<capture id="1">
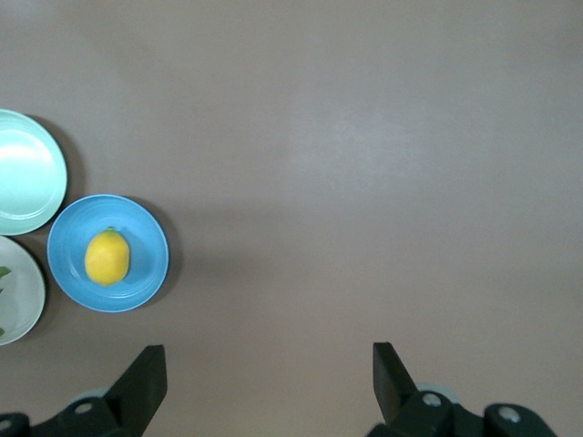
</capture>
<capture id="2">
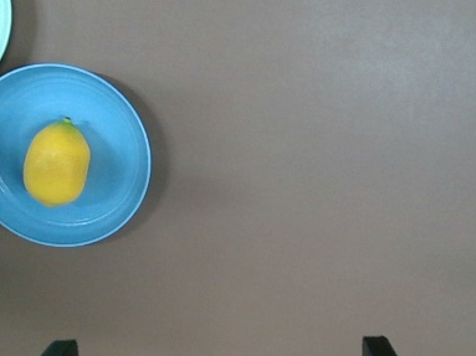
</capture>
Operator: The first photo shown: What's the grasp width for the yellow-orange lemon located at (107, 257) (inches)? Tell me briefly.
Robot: Roughly 3.0 inches.
